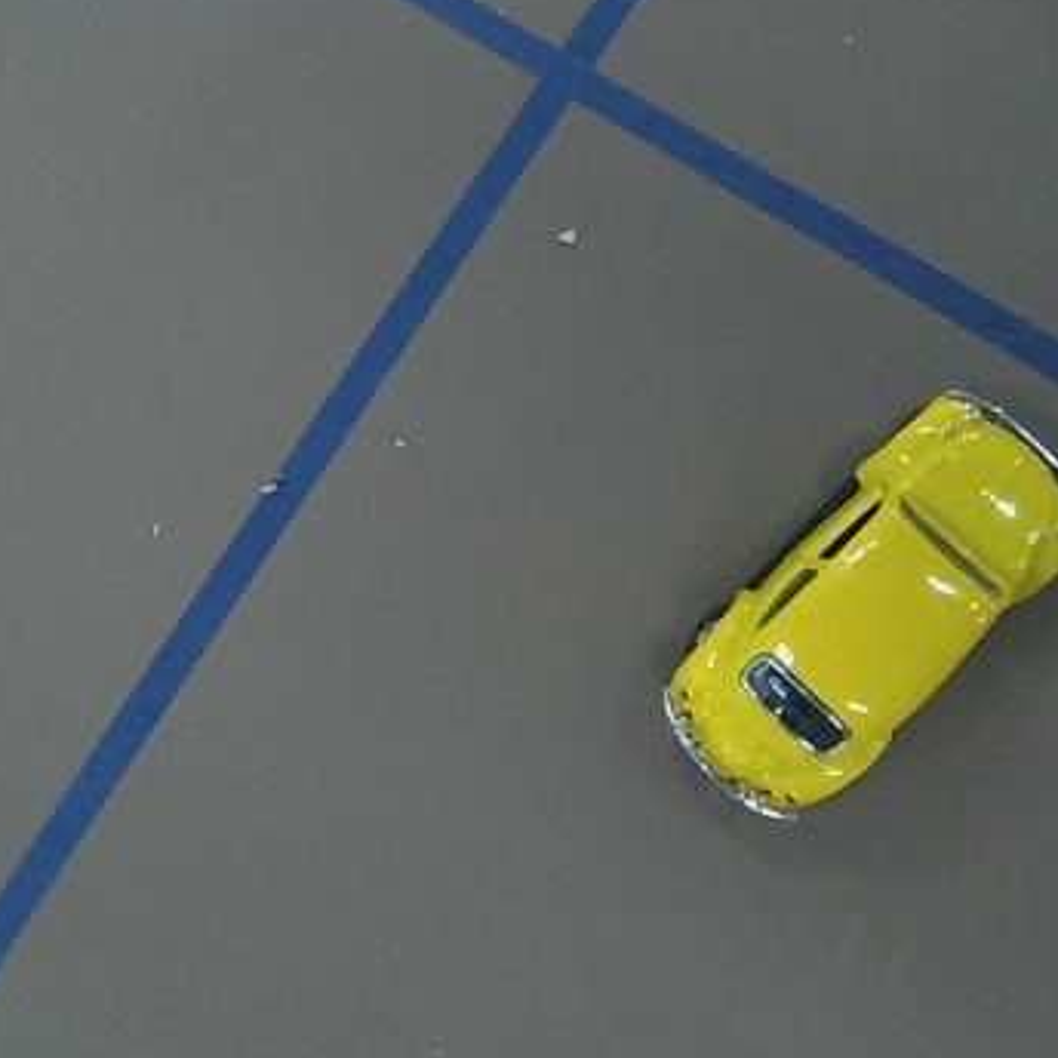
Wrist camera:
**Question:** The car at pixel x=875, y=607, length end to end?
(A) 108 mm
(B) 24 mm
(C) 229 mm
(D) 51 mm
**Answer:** (A)

